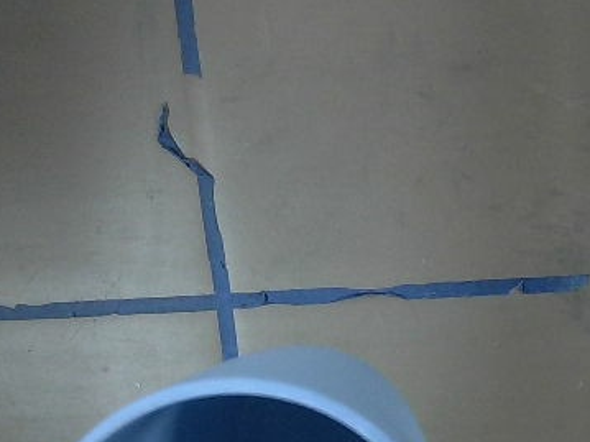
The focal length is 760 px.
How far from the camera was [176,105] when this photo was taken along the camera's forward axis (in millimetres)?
449

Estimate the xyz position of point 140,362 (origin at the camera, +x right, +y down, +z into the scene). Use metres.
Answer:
(-0.096, 0.089, 0.486)

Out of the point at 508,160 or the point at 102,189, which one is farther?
the point at 102,189

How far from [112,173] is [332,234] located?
0.438 feet

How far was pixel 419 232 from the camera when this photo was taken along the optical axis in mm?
437

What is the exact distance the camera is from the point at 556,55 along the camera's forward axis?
0.405m

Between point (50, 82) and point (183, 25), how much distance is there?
85mm

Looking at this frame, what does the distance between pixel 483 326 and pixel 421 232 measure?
2.69 inches

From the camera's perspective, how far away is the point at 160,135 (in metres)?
0.455

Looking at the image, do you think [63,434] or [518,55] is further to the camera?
[63,434]

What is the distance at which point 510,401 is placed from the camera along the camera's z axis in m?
0.446

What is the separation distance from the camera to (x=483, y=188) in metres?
0.425

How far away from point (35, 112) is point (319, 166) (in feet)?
0.549

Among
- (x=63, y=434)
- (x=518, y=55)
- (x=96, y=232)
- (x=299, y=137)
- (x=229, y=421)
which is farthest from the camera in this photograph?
(x=63, y=434)

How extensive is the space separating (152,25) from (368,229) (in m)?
0.165

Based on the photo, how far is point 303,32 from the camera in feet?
1.404

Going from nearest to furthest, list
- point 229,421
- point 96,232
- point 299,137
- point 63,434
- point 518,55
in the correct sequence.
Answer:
point 229,421 → point 518,55 → point 299,137 → point 96,232 → point 63,434

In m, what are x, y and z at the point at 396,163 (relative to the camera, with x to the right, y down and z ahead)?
(0.058, -0.033, 0.432)

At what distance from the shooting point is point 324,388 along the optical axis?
16.8 cm

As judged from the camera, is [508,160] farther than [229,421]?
Yes

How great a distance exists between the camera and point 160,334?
48.0 centimetres

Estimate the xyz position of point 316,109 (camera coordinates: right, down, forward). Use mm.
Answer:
(12, -63, 435)

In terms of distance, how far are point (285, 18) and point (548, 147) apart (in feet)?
0.530
